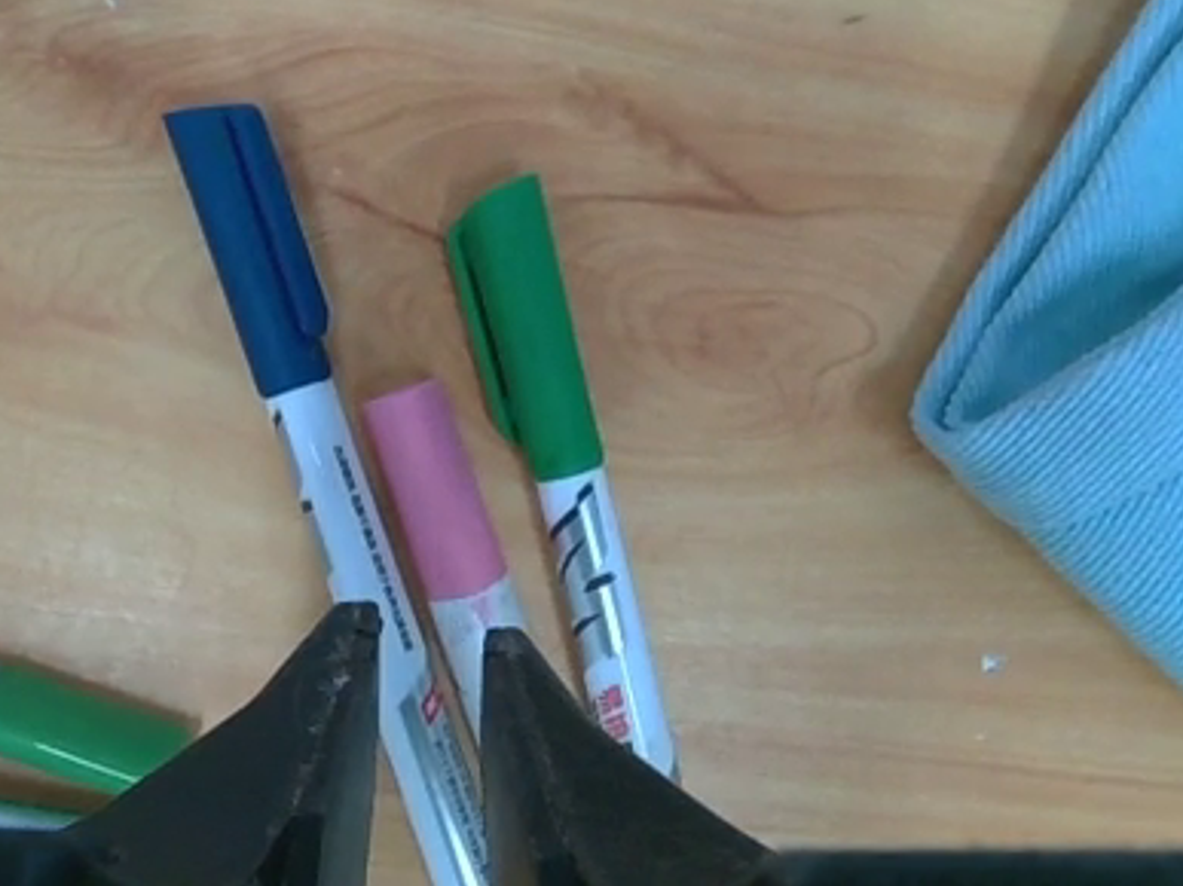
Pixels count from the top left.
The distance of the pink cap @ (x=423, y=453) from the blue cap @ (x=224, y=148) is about two inches.
